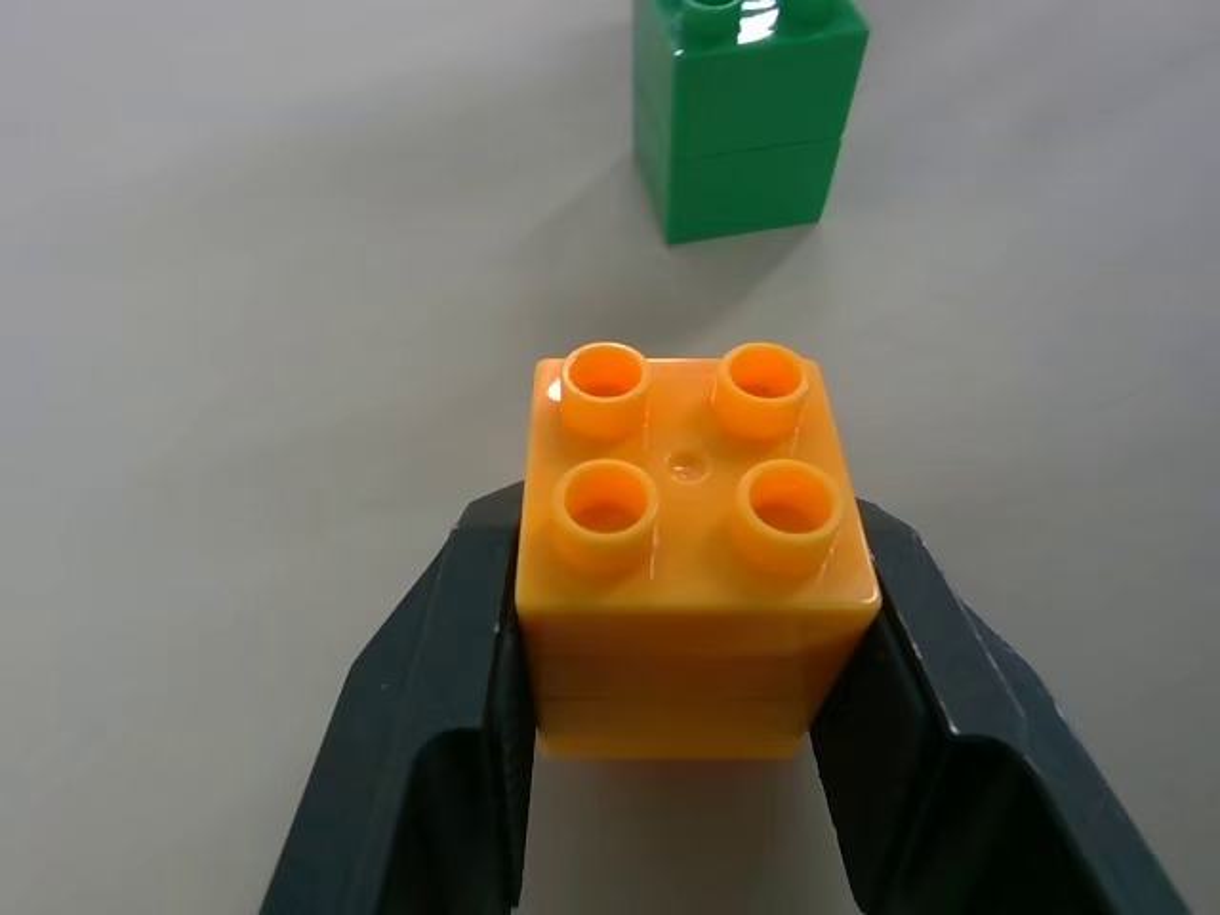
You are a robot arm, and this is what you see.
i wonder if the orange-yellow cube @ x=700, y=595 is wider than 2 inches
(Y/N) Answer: N
